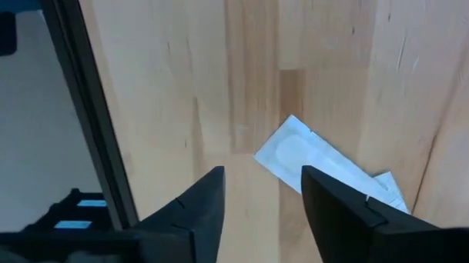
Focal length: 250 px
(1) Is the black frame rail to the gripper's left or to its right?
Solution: left
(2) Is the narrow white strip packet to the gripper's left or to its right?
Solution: right
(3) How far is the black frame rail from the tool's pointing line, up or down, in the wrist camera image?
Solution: up by 1.7 cm
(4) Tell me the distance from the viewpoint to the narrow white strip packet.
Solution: about 14.2 cm
